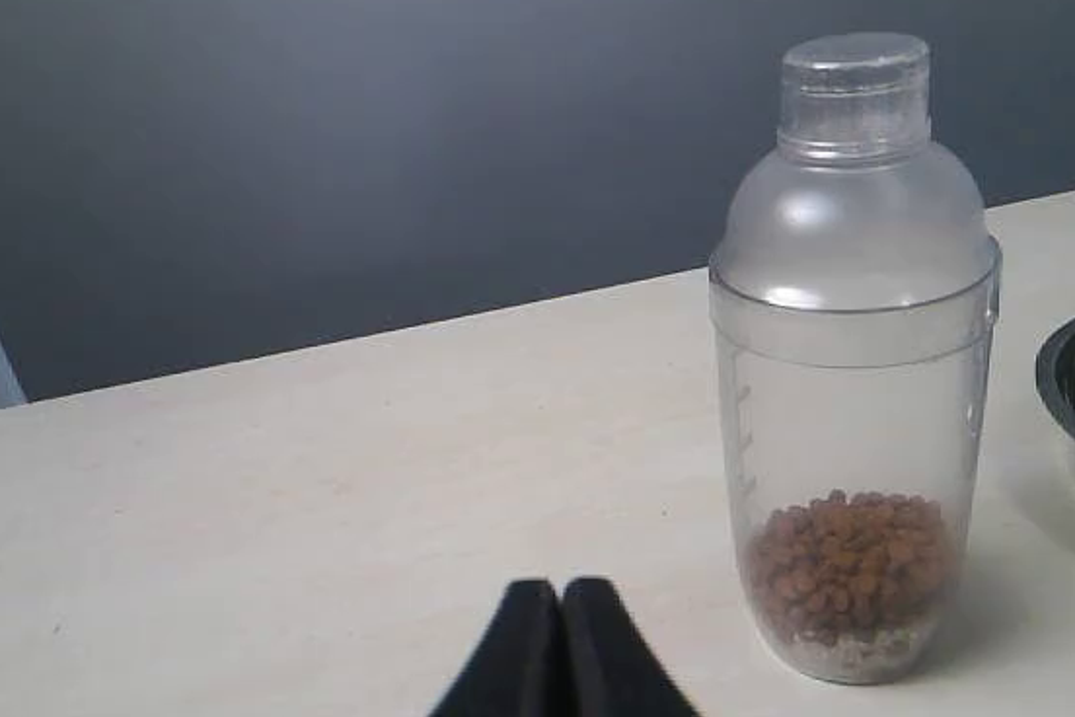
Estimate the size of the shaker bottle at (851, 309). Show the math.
Real size ≈ 21.8 cm
Opposite edges: (821, 678), (875, 34)
Size in pixels = √((875 − 821)² + (678 − 34)²) = 646 px
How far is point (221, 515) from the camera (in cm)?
50.2
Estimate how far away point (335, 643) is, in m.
0.405
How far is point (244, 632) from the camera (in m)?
0.420
